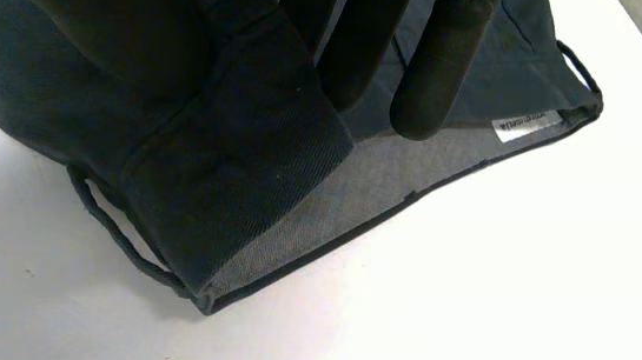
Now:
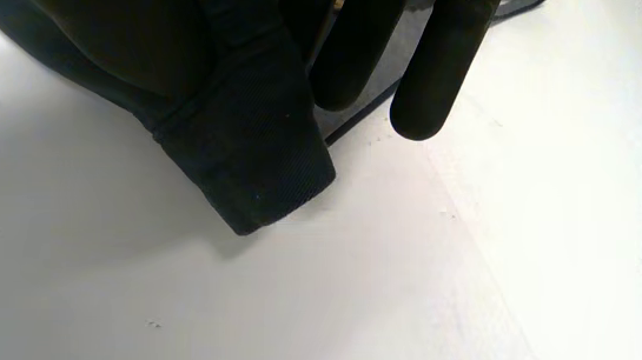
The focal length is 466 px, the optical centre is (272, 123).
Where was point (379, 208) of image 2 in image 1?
[375, 249]
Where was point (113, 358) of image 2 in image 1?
out of view
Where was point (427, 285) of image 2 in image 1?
[417, 322]
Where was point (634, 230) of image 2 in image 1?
[622, 266]
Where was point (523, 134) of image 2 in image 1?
[514, 174]
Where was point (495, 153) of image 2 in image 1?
[486, 193]
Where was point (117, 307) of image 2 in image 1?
[137, 344]
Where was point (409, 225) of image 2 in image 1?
[402, 265]
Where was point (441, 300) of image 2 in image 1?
[430, 336]
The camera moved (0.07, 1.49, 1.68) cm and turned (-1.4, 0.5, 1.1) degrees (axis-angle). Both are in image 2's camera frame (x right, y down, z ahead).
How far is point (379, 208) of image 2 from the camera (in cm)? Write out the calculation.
Match in image 1: (375, 249)
Lens distortion: small
With the camera's turn undone = (375, 249) rotated by (1.4, -0.5, -1.1) degrees = (372, 235)
Shift in y = 235 − 208 = 27 px
Pixels from centre = 235 − 123 = 112 px
Depth = (focal length × move down − pixels from centre × move ahead) ÷ shift = (466 × 1.49 − 112 × 1.68) ÷ 27 = (694.34 − 188.16) ÷ 27 = 506.18 ÷ 27 = 18.7 cm
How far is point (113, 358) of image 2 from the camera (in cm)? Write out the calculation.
Match in image 1: out of view, so can't triangulate
Depth ≈ 11.9 cm
